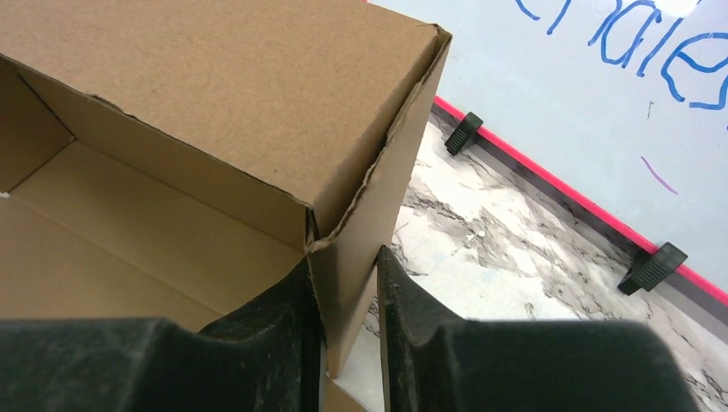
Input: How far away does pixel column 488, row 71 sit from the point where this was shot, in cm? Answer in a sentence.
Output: The depth at pixel column 488, row 71 is 27.5 centimetres.
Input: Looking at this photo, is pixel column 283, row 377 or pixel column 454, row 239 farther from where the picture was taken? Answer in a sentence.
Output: Of pixel column 283, row 377 and pixel column 454, row 239, the one with the larger depth is pixel column 454, row 239.
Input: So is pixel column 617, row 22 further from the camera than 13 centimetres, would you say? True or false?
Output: True.
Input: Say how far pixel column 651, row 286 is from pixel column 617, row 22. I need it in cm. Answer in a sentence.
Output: Pixel column 617, row 22 lies at a distance from pixel column 651, row 286 of about 16.6 centimetres.
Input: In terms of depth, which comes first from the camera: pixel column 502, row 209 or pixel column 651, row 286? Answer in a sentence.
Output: Checking pixel column 502, row 209 against pixel column 651, row 286, the one with less depth is pixel column 651, row 286.
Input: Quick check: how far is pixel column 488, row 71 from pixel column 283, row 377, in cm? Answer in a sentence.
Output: The 3D distance between pixel column 488, row 71 and pixel column 283, row 377 comes to 27.0 centimetres.
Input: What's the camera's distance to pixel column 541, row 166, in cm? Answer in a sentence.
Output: The distance from the camera to pixel column 541, row 166 comes out to 26.3 centimetres.
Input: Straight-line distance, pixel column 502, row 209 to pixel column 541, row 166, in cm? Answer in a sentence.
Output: In the real scene, pixel column 502, row 209 and pixel column 541, row 166 are separated by 4.0 centimetres, point to point.
